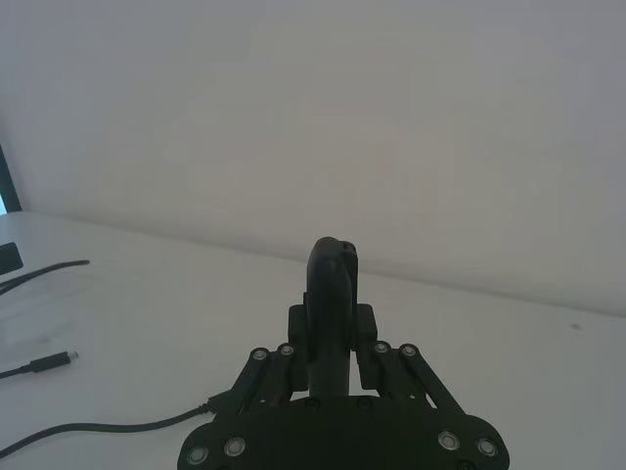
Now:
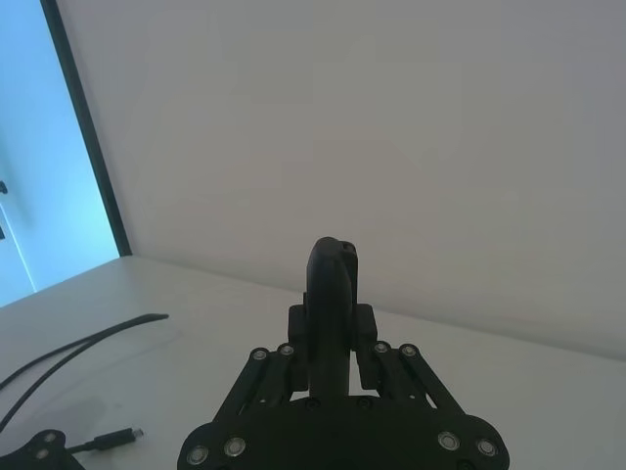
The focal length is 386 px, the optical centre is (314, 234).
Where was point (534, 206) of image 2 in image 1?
[399, 175]
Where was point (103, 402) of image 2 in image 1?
[26, 339]
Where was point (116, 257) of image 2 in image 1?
[4, 212]
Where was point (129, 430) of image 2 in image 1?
[65, 353]
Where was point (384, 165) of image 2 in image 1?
[288, 135]
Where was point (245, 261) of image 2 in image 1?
[154, 217]
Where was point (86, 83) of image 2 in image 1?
out of view
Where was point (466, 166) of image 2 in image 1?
[352, 141]
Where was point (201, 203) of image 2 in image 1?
[108, 159]
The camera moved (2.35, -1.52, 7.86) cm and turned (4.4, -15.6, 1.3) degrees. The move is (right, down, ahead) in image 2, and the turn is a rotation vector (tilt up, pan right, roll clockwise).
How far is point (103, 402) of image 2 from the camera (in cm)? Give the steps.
Match in image 1: (26, 339)
Lens distortion: small
Without the rotation = (26, 339) rotated by (-4.4, 15.6, -1.3) degrees = (163, 359)
Disparity in x = 163 - 103 = 60 px
Pixels from centre = 163 - 314 = -151 px
Depth = (focal length * move right - pixels from centre * move ahead) / disparity = (386 * 2.35 - (-151) * 7.86) / 60 = (907.1 - (-1186.86)) / 60 = 2093.96 / 60 = 34.9 cm
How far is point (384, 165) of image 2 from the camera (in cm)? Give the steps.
Match in image 1: (288, 135)
Lens distortion: small
Without the rotation = (288, 135) rotated by (-4.4, 15.6, -1.3) degrees = (392, 164)
Disparity in x = 392 - 384 = 8 px, too small to triangulate
Estimated depth ≈ 41.3 cm
